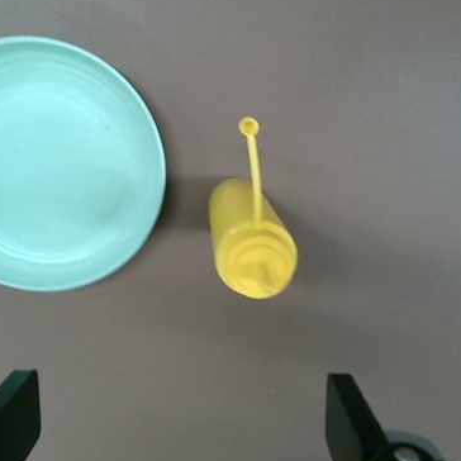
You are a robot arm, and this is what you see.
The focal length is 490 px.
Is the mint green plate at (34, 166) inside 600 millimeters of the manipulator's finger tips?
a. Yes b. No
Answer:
a.
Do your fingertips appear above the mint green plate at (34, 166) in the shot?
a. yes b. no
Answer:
b.
